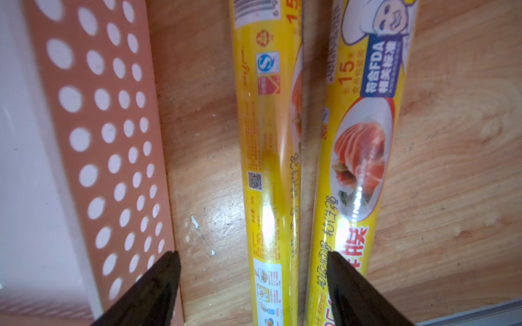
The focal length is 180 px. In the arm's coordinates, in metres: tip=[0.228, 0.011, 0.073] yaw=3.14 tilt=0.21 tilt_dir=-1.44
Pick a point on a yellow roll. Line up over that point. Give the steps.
Yellow roll: at (268, 141)
Spot straight below the gripper: (258, 232)
Offset right in the image ≈ 0.005 m
Offset up in the image ≈ 0.057 m
Image right, in the arm's axes = (cos(yaw), sin(yaw)) = (cos(3.14), sin(3.14)) = (-1.000, 0.002)
Image up, in the arm's axes = (-sin(yaw), cos(yaw)) = (-0.002, -1.000)
Move = offset right · image right + offset up · image up = 0.005 · (-1.000, 0.002) + 0.057 · (-0.002, -1.000) = (-0.005, -0.057) m
New position = tip + move = (0.228, 0.011) + (-0.005, -0.057) = (0.223, -0.046) m
Distance to move = √((-0.005)² + (-0.057)²) = 0.057 m
Lined up before moving (within 0.02 m)? 0.057 ≥ 0.02, so no
